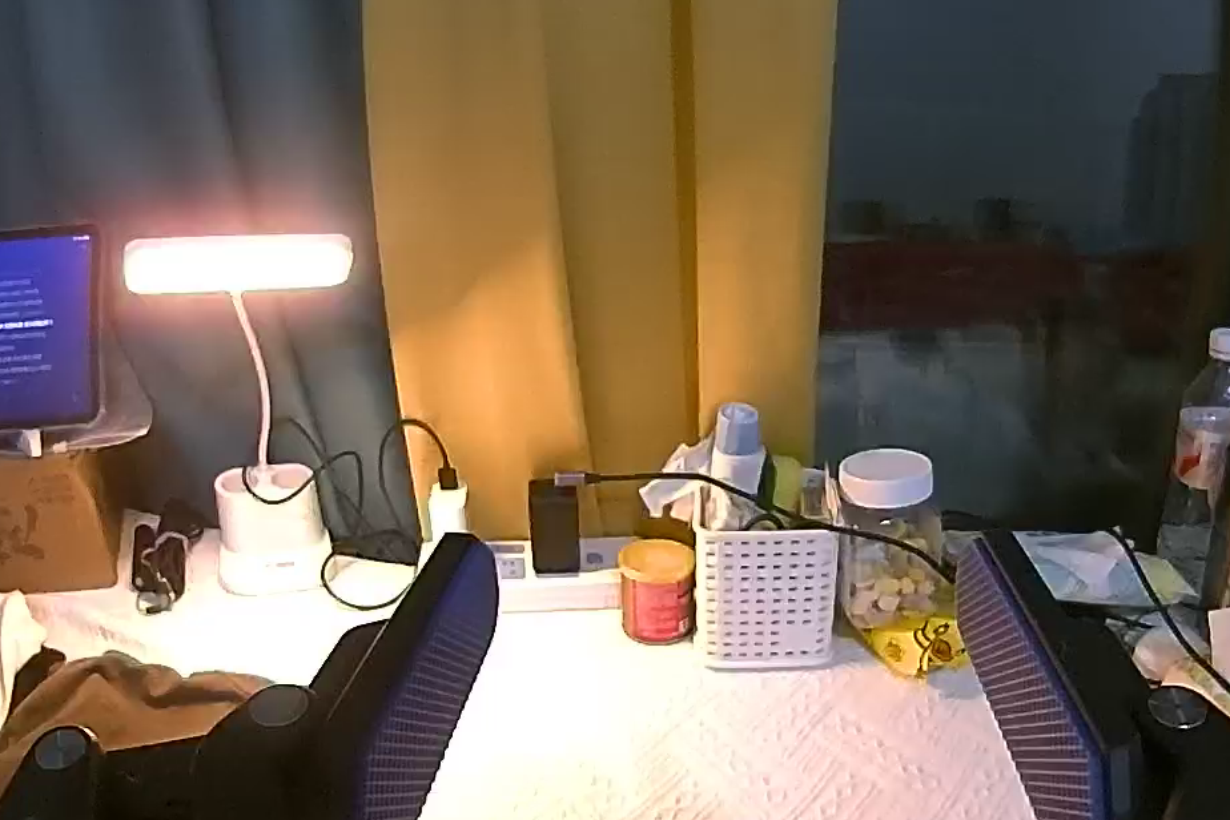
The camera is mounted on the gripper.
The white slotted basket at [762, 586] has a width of 94 mm.
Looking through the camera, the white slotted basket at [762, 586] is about 521 mm away.
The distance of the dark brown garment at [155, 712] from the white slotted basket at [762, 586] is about 411 mm.
